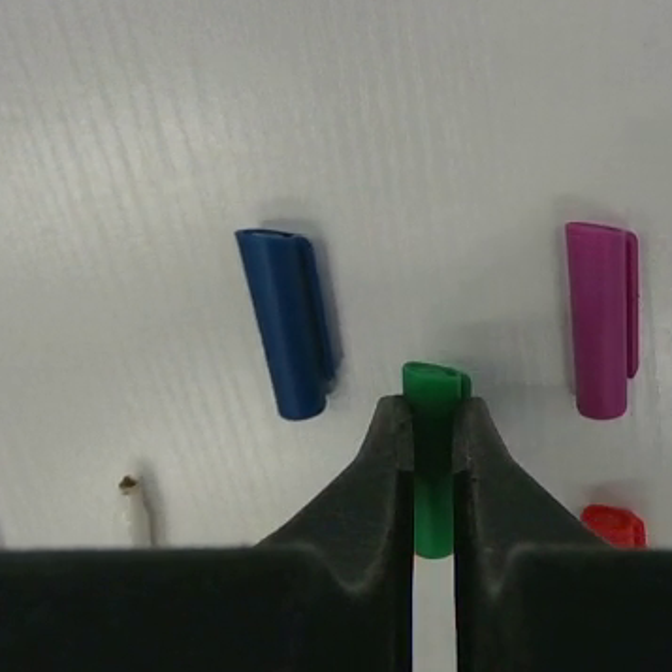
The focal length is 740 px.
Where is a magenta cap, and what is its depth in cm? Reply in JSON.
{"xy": [601, 317], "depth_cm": 14.9}
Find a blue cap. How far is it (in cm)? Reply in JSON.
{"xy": [285, 319], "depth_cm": 15.2}
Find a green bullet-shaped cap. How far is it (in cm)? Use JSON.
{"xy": [435, 383], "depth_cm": 14.3}
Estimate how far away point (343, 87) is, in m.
0.144
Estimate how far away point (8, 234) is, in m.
0.157
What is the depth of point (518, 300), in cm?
15.7
